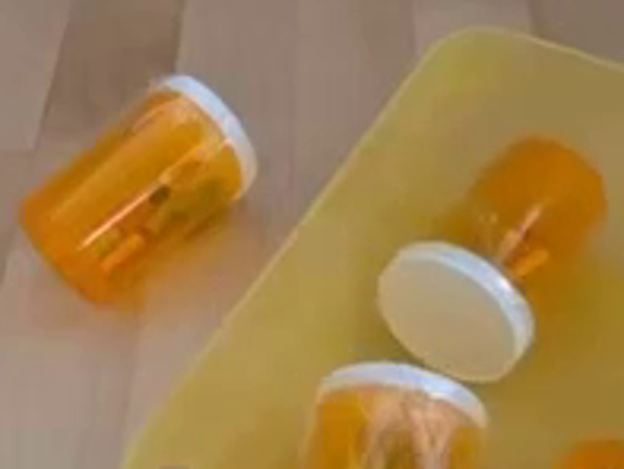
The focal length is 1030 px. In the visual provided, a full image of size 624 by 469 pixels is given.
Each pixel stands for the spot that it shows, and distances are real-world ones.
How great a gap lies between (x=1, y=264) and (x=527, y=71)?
18.0 cm

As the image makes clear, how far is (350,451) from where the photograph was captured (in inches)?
9.56

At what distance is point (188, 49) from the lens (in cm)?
42.0

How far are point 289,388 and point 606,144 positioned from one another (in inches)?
4.74

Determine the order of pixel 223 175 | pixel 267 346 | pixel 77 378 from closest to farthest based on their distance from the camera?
pixel 267 346, pixel 77 378, pixel 223 175

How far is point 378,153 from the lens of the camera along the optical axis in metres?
0.30

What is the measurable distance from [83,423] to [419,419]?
0.11 meters

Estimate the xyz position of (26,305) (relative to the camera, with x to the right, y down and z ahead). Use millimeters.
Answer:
(-92, 24, 331)

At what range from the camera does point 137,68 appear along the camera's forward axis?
0.41m

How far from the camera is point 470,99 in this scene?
321mm

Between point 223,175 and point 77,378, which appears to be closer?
point 77,378

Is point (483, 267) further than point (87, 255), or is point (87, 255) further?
point (87, 255)

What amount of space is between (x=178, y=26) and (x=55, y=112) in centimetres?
6.7

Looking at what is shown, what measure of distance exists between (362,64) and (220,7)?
0.07m

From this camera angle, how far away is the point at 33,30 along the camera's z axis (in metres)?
0.43

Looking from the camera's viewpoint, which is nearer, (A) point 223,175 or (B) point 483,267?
(B) point 483,267

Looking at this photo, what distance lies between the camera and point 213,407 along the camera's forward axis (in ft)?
0.83

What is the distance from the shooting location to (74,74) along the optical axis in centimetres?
41.1

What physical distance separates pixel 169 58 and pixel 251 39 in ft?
0.11

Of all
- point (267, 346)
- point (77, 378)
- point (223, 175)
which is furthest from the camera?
point (223, 175)

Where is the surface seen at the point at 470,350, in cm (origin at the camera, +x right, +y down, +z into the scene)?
(4.4, 3.2, 28.2)

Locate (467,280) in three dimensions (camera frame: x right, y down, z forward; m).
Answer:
(0.041, 0.013, 0.272)

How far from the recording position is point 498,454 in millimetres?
288
